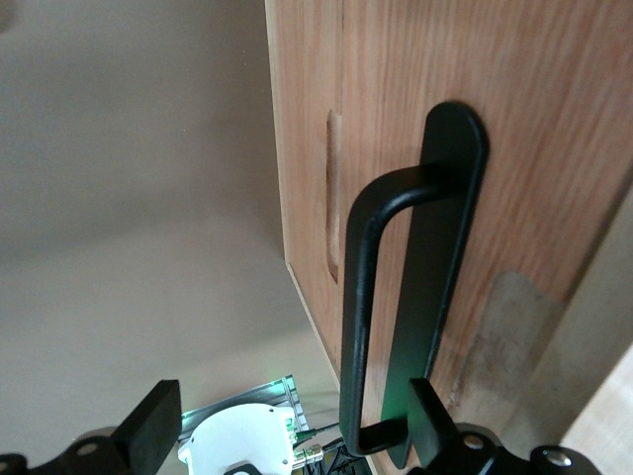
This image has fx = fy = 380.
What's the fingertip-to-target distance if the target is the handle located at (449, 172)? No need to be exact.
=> approx 10 cm
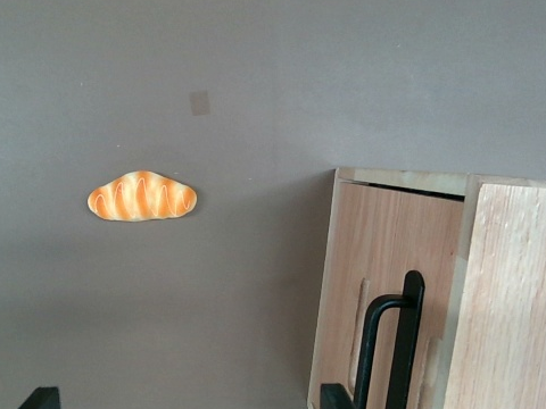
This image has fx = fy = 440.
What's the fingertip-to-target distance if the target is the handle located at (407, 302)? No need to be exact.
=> approx 23 cm
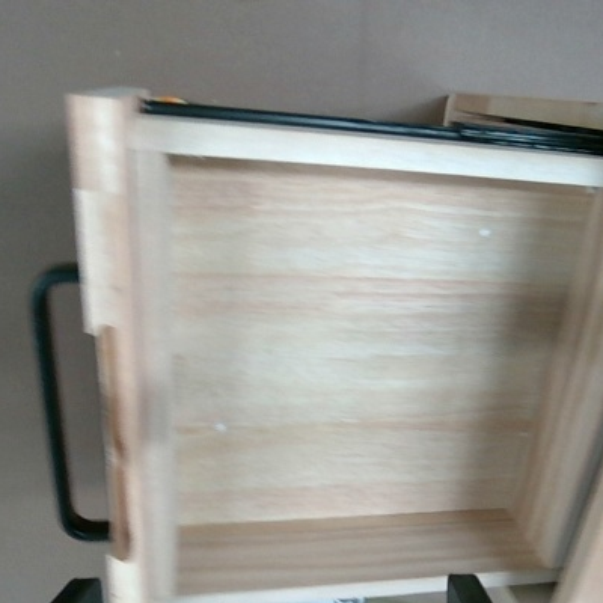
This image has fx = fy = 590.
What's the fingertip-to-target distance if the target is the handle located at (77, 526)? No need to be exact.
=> approx 22 cm
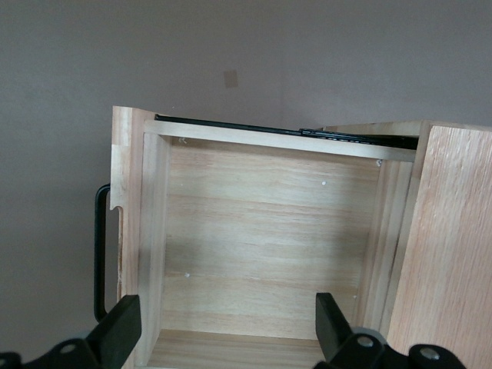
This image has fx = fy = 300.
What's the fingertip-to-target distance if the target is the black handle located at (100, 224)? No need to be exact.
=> approx 21 cm
